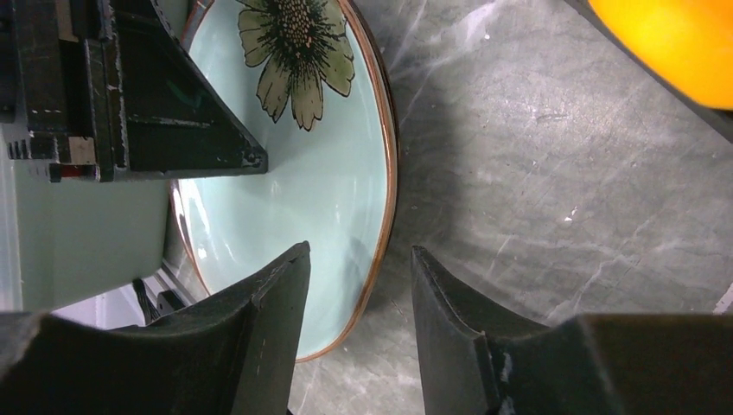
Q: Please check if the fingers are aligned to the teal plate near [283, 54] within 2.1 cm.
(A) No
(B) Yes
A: (A)
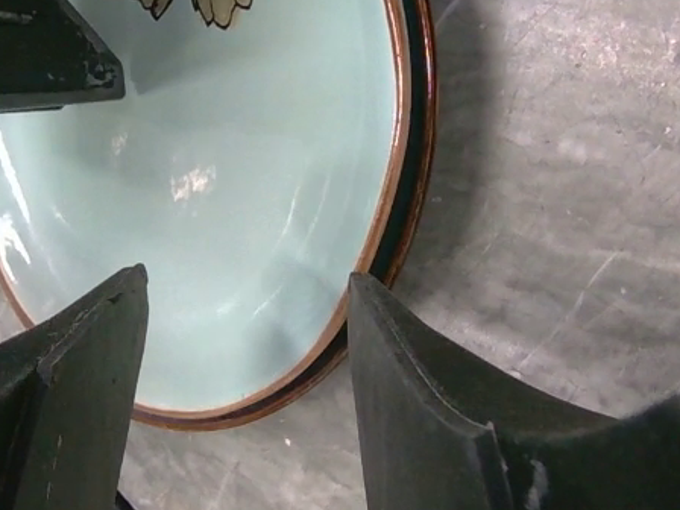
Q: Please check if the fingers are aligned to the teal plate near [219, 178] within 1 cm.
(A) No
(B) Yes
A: (A)
